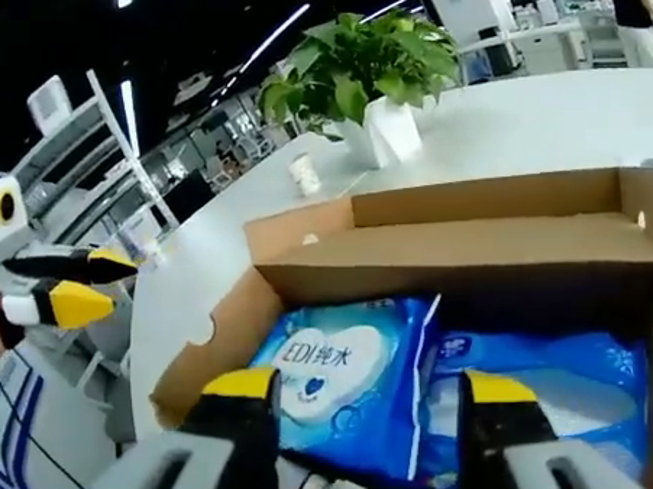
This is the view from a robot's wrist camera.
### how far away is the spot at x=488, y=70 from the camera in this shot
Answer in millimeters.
The depth is 3304 millimeters.

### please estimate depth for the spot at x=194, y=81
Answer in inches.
Depth: 188.0 inches.

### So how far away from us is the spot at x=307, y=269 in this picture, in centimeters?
22.7 centimeters.

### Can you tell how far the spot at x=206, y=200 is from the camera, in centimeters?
I'd estimate 252.7 centimeters.

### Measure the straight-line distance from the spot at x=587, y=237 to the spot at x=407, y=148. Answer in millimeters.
approx 464 millimeters

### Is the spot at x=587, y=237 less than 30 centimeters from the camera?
Yes.

